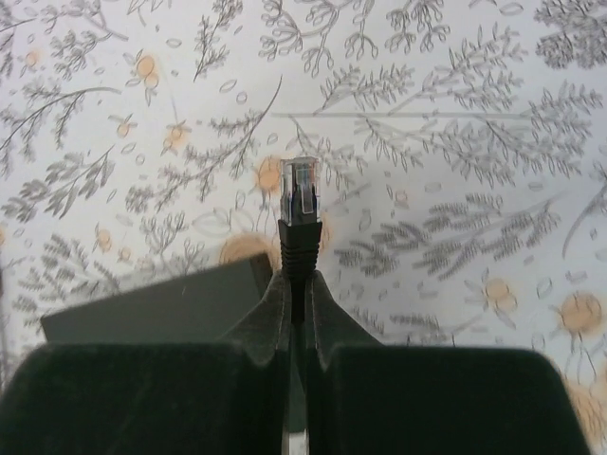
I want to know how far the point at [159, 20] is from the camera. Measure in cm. 22.5
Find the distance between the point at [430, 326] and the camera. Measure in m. 0.200
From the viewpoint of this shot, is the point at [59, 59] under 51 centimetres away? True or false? true
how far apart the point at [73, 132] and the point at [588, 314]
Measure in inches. 12.7
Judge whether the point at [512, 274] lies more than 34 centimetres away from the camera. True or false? false
